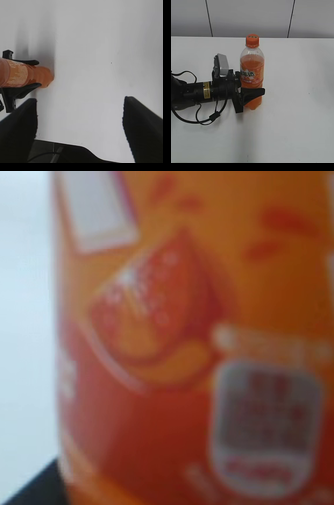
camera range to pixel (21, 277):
0.374 m
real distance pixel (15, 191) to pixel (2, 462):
0.282 m
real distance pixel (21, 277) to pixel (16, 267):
0.013 m
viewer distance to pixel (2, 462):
0.260 m
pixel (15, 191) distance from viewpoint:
0.477 m
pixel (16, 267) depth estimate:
0.384 m
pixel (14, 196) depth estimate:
0.469 m
